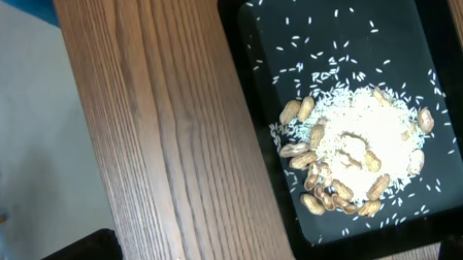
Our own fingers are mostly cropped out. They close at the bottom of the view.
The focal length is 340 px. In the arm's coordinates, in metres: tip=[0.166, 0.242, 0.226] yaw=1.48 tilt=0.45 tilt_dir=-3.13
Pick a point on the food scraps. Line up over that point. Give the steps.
Food scraps: pixel (356, 154)
Where the gripper would land: (291, 162)
Offset right in the image ≈ 0.059 m
Offset up in the image ≈ 0.009 m
Image right, in the arm's axes = (cos(yaw), sin(yaw)) = (cos(1.48), sin(1.48)) = (0.091, 0.996)
Image up, in the arm's axes = (-sin(yaw), cos(yaw)) = (-0.996, 0.091)
Move = offset right × image right + offset up × image up = 0.059 × (0.091, 0.996) + 0.009 × (-0.996, 0.091) = (-0.004, 0.060) m
Target = tip + move = (0.166, 0.242) + (-0.004, 0.060) = (0.162, 0.302) m
Distance to move = √((-0.004)² + 0.060²) = 0.060 m
Lined up before the move (within 0.02 m)? 0.060 ≥ 0.02, so no
